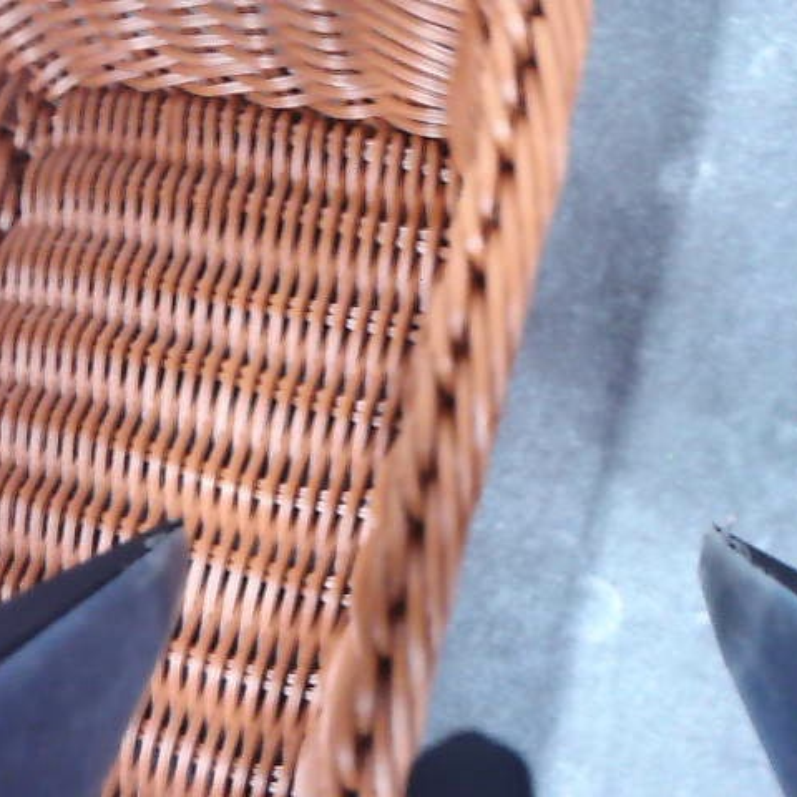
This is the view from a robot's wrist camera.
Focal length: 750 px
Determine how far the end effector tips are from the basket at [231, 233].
103 millimeters
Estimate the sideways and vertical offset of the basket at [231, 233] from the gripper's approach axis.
57 millimeters left, 43 millimeters up
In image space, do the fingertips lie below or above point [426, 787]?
above
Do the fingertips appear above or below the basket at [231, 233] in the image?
below
